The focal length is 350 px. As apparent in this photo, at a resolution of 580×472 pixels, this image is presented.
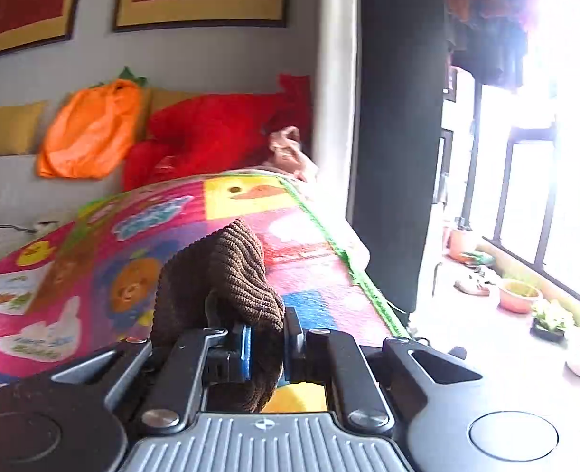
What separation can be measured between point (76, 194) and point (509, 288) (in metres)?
2.469

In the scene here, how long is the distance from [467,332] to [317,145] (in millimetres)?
1465

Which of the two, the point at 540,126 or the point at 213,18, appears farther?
the point at 540,126

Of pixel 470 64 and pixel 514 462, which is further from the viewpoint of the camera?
pixel 470 64

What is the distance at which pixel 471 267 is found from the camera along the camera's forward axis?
8.100 feet

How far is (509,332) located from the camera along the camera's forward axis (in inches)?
66.00

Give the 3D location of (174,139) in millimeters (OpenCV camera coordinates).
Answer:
(-320, -269, 932)

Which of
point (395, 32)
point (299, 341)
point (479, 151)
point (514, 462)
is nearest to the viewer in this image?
point (514, 462)

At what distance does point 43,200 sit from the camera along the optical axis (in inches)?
39.13

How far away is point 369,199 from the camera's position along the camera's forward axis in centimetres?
90.9

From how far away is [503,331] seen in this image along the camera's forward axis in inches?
66.13

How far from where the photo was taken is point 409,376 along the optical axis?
7.0cm

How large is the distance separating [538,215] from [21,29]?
330.3 centimetres

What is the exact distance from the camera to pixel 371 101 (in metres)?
0.839

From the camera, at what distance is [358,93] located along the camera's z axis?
0.772 metres

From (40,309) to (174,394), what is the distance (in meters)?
0.597

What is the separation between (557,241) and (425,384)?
2.621 metres

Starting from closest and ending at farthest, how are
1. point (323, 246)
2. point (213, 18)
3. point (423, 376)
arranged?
point (423, 376), point (323, 246), point (213, 18)

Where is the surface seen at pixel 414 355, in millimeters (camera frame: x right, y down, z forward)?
(32, 30, 83)

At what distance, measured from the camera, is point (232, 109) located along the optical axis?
877mm

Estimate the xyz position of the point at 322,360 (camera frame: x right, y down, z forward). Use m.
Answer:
(0.009, 0.034, 0.094)

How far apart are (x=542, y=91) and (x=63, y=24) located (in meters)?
2.795

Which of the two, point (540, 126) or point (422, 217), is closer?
point (422, 217)
